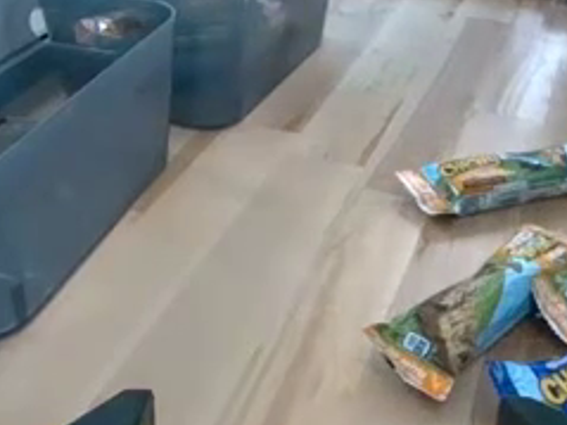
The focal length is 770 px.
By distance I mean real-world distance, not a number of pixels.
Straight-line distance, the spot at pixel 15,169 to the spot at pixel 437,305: 0.172 metres.
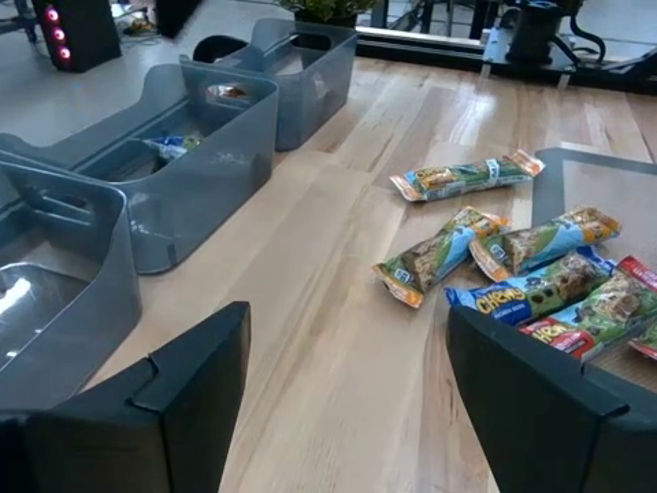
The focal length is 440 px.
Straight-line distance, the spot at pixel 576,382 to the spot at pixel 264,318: 0.234 metres.
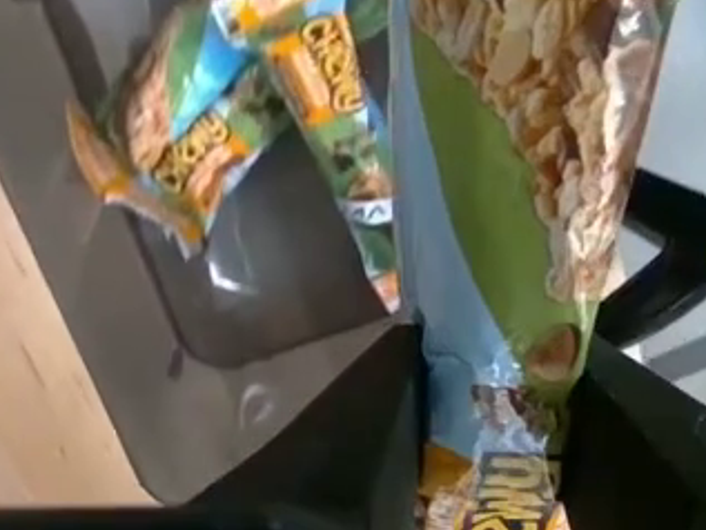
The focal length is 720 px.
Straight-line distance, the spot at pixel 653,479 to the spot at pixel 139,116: 0.209 metres.
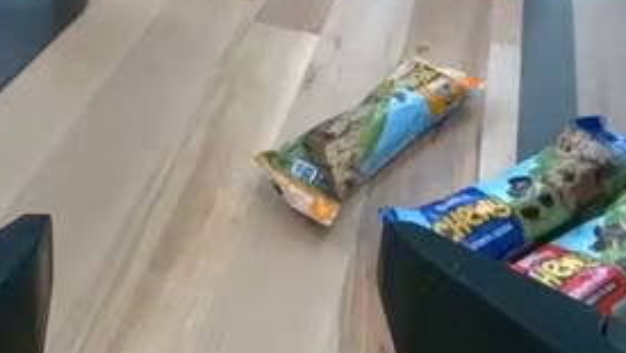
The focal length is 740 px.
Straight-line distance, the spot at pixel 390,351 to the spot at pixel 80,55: 0.215 metres.
